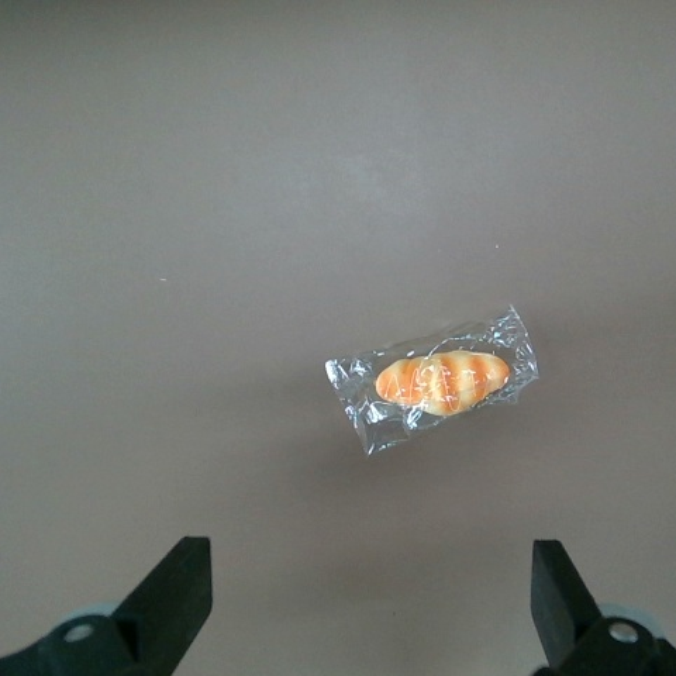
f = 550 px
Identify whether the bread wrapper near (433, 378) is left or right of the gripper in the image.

right

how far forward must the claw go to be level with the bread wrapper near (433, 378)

36.8 centimeters

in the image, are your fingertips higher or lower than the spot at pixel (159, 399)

lower

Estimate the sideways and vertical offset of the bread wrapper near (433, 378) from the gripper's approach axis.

right 3.8 centimeters; down 4.1 centimeters

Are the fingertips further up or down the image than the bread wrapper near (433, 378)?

down

